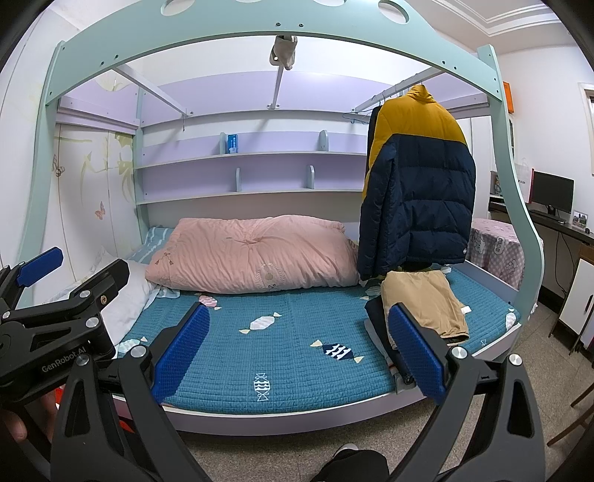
Range to the teal quilted mattress at (281, 356) in cm?
=> 60.6
Depth reading at the pink duvet at (252, 255) in cm?
=> 93.3
For this image, determine the depth of the surface at (204, 69). (Unit: cm)
=> 110.5
